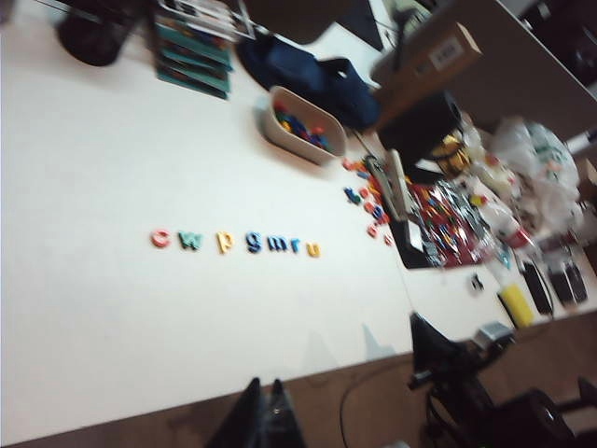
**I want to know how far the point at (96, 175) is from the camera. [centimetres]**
51.8

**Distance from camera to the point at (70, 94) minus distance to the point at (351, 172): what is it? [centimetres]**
-35.8

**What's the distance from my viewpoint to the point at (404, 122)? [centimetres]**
102.0

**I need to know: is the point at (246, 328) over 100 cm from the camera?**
No

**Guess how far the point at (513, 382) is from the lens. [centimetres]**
246.1

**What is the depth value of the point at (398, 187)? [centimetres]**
92.1

